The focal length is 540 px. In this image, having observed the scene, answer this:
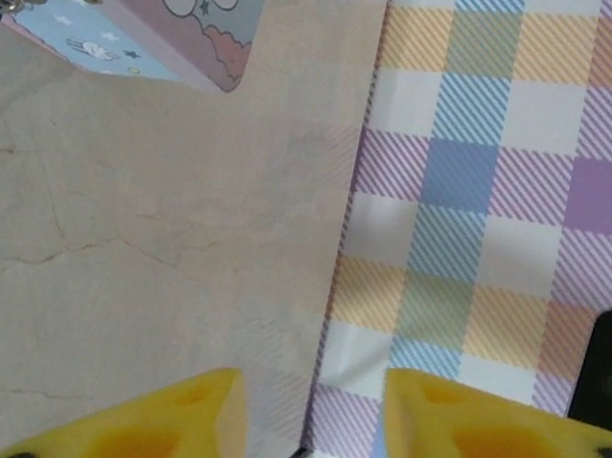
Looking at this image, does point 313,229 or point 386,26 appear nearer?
point 313,229

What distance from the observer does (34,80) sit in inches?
8.42

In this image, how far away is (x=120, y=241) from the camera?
284 millimetres

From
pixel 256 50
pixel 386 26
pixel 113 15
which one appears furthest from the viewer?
pixel 386 26

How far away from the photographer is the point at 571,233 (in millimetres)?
644

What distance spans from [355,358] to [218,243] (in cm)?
40.0

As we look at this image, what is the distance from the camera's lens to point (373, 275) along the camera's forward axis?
0.721 meters

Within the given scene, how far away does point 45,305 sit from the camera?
0.805 feet

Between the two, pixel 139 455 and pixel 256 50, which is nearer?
pixel 139 455

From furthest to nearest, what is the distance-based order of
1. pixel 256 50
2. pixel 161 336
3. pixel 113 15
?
pixel 256 50 → pixel 161 336 → pixel 113 15

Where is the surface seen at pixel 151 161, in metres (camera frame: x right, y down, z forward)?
(-0.085, -0.038, 0.294)

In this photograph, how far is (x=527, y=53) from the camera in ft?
2.188

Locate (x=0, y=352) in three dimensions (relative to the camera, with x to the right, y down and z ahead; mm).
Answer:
(-129, 52, 229)

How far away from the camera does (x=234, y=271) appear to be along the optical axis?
0.415 metres

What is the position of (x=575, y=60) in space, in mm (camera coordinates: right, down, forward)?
(337, -210, 648)

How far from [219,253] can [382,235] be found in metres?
0.370

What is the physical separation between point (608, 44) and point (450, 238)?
30.8 centimetres

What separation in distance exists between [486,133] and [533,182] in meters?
0.086

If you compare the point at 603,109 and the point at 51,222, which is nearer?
the point at 51,222

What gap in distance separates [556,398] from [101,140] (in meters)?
0.607

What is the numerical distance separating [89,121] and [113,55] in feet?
0.184

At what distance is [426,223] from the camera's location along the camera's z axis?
0.701 m

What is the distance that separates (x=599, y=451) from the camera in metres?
0.067
